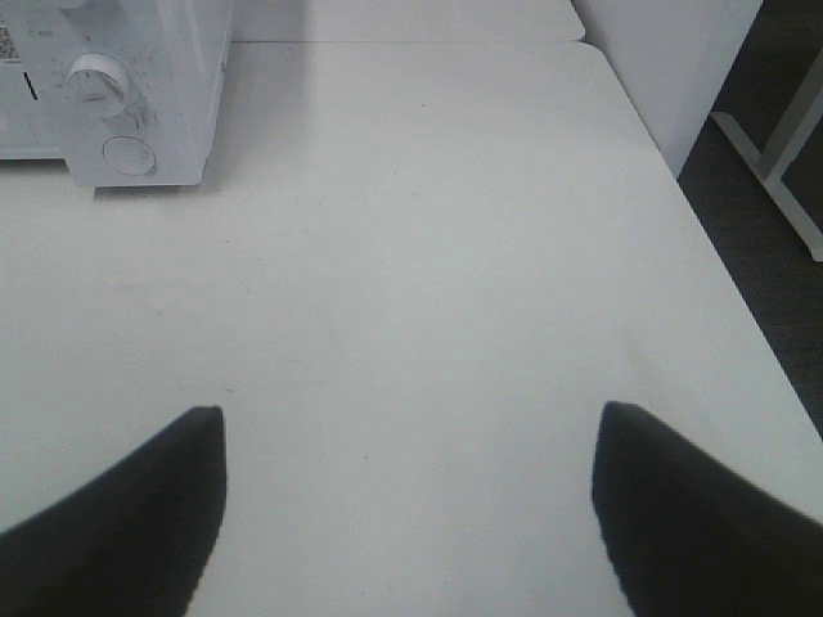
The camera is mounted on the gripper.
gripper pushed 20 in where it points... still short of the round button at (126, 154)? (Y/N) N.
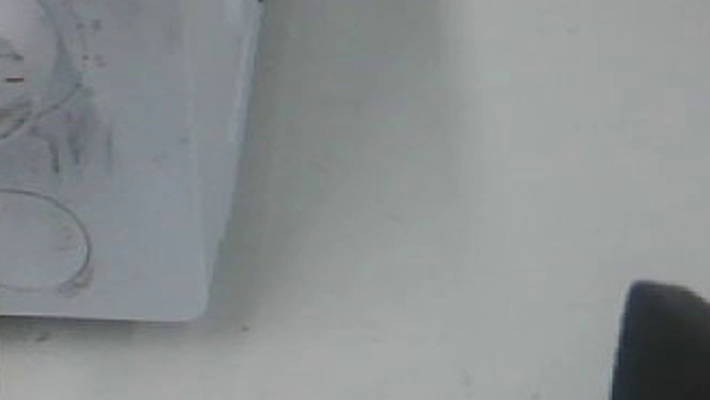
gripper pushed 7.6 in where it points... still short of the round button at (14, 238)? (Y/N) N.
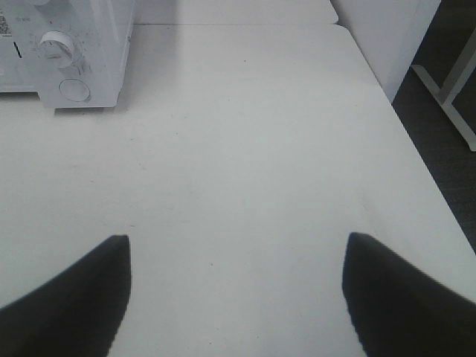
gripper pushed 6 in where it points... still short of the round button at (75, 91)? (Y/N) Y.
